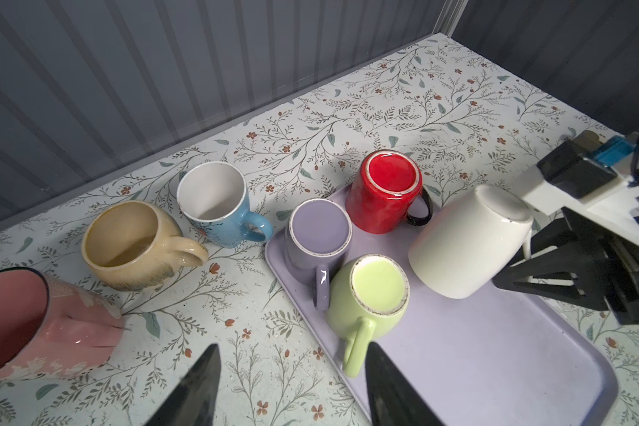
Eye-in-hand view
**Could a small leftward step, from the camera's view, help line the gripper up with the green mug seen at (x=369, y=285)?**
No

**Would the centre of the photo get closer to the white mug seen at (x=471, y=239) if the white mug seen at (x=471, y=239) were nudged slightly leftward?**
Yes

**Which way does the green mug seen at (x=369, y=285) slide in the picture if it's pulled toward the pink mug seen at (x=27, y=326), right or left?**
Left

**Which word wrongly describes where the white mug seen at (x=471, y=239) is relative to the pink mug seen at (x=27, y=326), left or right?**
Left

